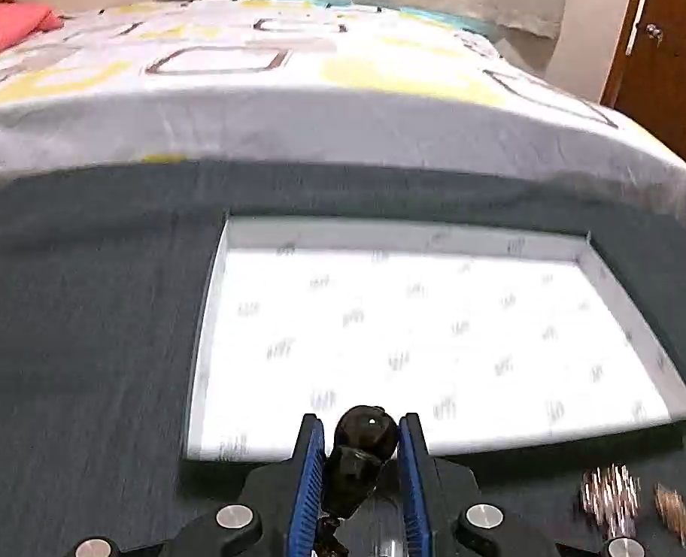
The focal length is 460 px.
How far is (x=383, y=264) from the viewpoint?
14.40 inches

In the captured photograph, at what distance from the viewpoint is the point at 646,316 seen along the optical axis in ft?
1.011

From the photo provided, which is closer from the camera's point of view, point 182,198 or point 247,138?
point 182,198

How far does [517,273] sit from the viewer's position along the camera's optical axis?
37.8cm

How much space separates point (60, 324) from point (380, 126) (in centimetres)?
41.7

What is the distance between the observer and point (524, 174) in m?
0.575

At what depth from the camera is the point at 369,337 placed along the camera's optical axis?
30.2cm

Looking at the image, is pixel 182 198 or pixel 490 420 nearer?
pixel 490 420

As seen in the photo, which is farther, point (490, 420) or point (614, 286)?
point (614, 286)

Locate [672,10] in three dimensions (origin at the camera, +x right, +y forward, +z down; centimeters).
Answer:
(155.7, 153.4, -134.9)

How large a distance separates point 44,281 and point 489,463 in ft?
1.125

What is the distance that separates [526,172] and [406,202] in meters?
0.209

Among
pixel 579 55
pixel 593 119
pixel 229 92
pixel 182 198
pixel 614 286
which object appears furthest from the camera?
pixel 579 55

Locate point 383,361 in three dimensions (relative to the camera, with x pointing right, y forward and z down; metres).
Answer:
(0.026, 0.287, 0.052)

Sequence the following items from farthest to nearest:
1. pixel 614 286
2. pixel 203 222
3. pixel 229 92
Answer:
pixel 229 92
pixel 203 222
pixel 614 286

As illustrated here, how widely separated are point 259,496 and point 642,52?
2457 mm

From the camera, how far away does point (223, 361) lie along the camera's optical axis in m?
0.273

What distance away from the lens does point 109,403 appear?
0.787 feet

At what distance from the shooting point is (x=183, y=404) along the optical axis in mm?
247

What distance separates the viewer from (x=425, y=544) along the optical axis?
0.067 meters

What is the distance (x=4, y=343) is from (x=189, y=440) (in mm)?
181

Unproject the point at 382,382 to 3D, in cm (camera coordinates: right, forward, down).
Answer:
(2.4, 27.3, 6.3)

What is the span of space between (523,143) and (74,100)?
1.950 ft
